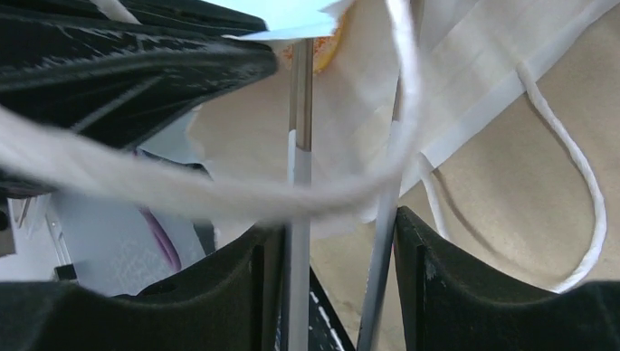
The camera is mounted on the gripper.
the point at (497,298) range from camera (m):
0.063
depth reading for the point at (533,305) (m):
0.041
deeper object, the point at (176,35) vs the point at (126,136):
point at (126,136)
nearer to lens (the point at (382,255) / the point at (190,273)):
point at (190,273)
